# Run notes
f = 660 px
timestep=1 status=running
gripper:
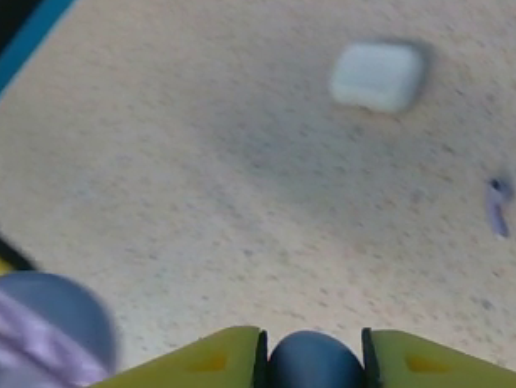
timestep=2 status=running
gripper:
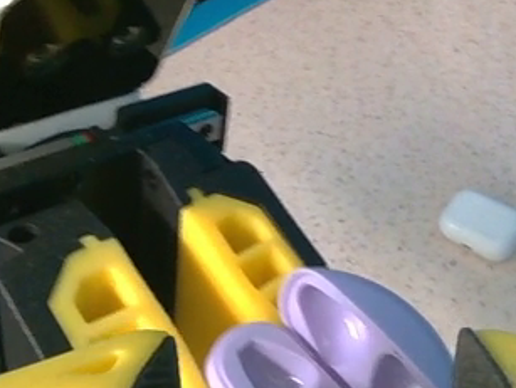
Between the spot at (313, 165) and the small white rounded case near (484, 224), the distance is 16.2 cm.
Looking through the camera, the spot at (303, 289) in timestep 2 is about 14.2 cm away.
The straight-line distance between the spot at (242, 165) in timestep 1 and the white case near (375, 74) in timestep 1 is 11.6 cm.
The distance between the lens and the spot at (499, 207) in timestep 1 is 34.2 cm.
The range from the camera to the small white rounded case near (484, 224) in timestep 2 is 47.0 cm.
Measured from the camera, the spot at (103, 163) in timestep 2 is 16.6 cm away.
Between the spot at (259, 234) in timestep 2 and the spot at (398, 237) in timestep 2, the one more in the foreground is the spot at (259, 234) in timestep 2.
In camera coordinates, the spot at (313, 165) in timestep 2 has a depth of 57.3 cm.
